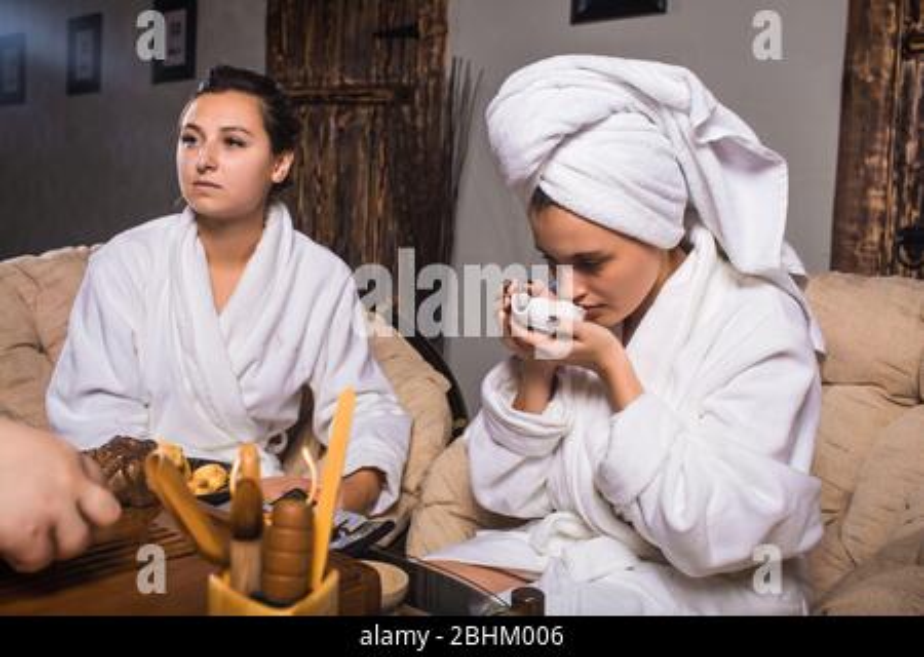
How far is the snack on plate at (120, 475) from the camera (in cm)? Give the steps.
Edges: (85, 452), (150, 452)
Real size ≈ 8.6 cm
Size in pixels = 150 - 85 = 65 px
Focal length ≈ 920 px
Distance = focal length · real size / size in pixels = 920 · 8.6 / 65 = 121.7 cm
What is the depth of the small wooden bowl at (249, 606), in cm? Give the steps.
Edges: (206, 592), (338, 592)
Real size ≈ 9.7 cm
Size in pixels = 338 - 206 = 132 px
Distance = focal length · real size / size in pixels = 920 · 9.7 / 132 = 67.6 cm
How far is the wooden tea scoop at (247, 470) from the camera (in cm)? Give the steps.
Edges: (254, 444), (232, 493)
Real size ≈ 3.8 cm
Size in pixels = √((254 - 232)² + (493 - 444)²) = 54 px
Distance = focal length · real size / size in pixels = 920 · 3.8 / 54 = 64.7 cm
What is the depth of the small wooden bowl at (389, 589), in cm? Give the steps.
Edges: (376, 560), (395, 610)
Real size ≈ 5.9 cm
Size in pixels = √((395 - 376)² + (610 - 560)²) = 53 px
Distance = focal length · real size / size in pixels = 920 · 5.9 / 53 = 102.4 cm
